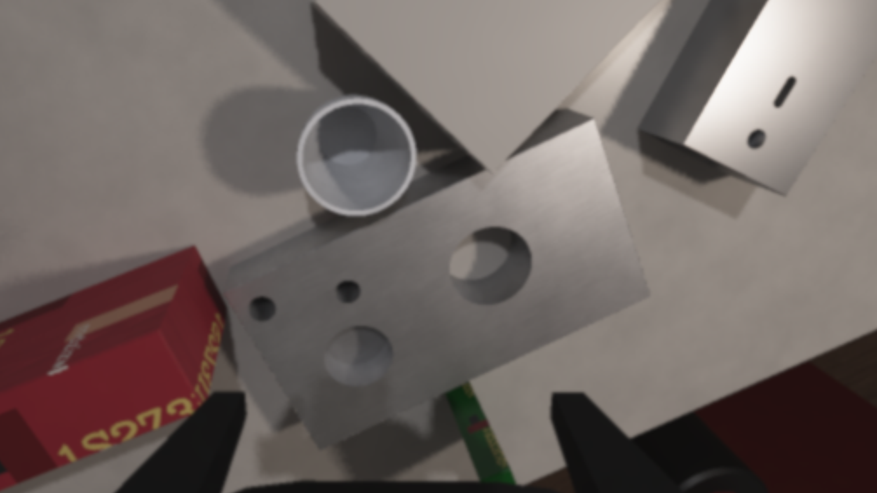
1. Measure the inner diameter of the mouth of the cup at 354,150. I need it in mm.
50
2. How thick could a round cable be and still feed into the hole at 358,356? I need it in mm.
38
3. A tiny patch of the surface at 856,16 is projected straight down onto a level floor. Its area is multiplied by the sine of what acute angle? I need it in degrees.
90
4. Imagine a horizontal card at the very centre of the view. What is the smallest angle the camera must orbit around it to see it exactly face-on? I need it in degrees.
24
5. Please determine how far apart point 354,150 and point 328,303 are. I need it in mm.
84
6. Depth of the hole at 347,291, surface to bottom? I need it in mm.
26
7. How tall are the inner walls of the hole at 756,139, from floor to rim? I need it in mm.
9
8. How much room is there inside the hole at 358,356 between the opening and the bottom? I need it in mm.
23
